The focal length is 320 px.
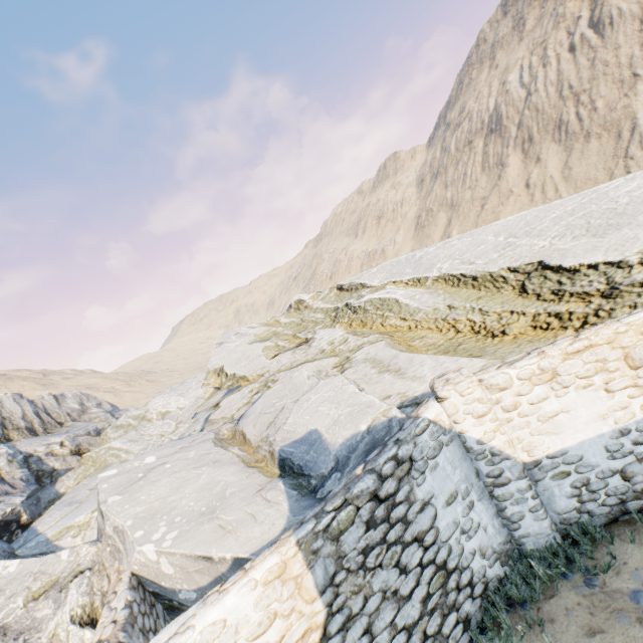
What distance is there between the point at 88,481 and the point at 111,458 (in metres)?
1.05

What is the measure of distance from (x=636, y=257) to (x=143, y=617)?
11.5 metres

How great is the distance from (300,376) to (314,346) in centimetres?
373

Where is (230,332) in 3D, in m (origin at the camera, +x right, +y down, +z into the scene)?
(-4.95, 0.57, 17.52)

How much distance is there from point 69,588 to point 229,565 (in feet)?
11.5

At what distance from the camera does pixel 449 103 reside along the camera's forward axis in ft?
253

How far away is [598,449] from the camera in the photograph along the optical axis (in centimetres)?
512

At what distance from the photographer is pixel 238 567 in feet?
16.2

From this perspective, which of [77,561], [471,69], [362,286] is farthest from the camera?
[471,69]

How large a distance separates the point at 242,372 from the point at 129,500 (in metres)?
6.86

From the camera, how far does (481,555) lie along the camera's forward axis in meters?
5.12

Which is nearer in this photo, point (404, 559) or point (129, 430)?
point (404, 559)

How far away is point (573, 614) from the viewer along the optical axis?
441 centimetres

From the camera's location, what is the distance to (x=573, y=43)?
1522 inches

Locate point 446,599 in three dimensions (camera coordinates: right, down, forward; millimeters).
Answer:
(1837, 4081, 4723)

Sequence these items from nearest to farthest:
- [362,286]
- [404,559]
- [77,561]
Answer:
[404,559] < [77,561] < [362,286]

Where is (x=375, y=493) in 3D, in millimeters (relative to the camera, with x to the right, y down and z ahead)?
(765, 2451, 4574)

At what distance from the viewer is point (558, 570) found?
194 inches

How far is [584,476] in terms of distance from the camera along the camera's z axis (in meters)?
5.20

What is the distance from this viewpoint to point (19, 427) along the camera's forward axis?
19578 mm

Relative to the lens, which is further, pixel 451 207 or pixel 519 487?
pixel 451 207

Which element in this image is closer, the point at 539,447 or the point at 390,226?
the point at 539,447

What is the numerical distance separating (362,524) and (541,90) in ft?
183
